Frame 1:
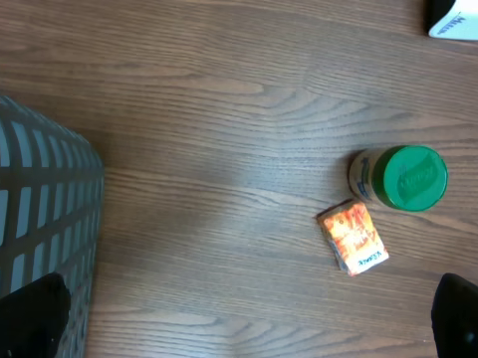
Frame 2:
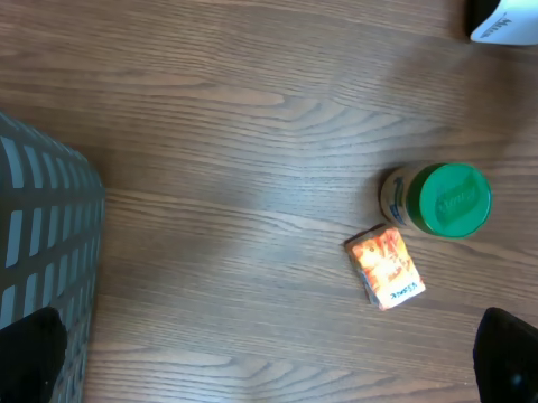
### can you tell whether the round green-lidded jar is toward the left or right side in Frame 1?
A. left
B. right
B. right

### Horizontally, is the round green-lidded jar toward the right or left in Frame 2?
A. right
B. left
A. right

